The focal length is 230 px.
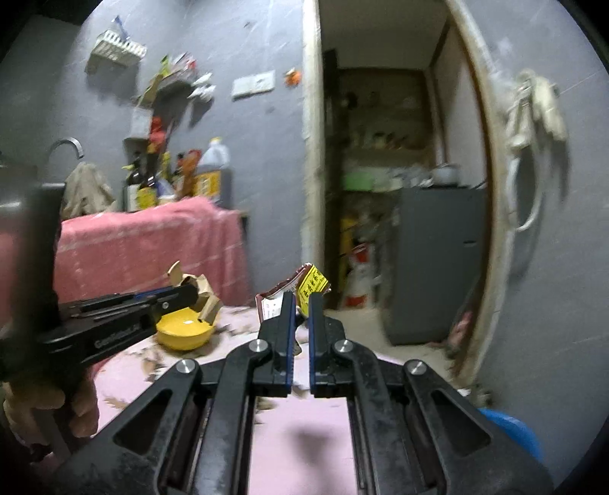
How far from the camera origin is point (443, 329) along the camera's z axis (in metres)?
1.037

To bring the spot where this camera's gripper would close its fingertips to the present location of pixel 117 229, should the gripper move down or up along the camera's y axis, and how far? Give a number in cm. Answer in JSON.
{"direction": "up", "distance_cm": 6.0}

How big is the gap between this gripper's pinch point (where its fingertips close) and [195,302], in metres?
0.105

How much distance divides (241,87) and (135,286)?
79.8 centimetres

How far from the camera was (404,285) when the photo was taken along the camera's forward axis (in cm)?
106.3

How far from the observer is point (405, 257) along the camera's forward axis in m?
1.040

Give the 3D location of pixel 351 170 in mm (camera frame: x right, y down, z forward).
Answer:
(447, -624, 1940)

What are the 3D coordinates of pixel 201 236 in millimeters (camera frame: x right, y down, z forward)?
(-246, -14, 551)

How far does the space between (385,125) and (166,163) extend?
1775mm

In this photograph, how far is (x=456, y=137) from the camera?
1.245 metres

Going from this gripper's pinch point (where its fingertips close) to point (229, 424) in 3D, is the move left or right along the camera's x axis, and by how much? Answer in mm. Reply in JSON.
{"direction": "left", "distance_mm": 19}

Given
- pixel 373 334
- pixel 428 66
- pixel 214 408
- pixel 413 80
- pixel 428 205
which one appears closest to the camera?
pixel 214 408

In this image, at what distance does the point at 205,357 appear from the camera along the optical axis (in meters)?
0.354

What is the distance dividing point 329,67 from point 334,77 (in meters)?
0.103

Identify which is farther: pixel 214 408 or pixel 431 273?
pixel 431 273

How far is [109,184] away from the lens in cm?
68.3

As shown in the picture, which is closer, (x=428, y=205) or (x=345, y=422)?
(x=345, y=422)

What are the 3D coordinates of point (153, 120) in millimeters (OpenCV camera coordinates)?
(-659, -547, 791)

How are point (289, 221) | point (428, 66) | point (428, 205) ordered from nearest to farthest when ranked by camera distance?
point (289, 221)
point (428, 205)
point (428, 66)

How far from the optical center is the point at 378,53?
1.437m

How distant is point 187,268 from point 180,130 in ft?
2.323

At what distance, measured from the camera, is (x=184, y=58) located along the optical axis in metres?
0.748

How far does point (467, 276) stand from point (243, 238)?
109.4cm

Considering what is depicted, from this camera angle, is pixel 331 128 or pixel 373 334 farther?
pixel 331 128

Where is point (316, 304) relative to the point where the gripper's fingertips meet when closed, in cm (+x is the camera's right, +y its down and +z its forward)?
(0.7, -0.6, -1.7)

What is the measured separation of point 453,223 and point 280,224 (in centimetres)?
83.3

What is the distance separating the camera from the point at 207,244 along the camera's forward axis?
0.571 meters
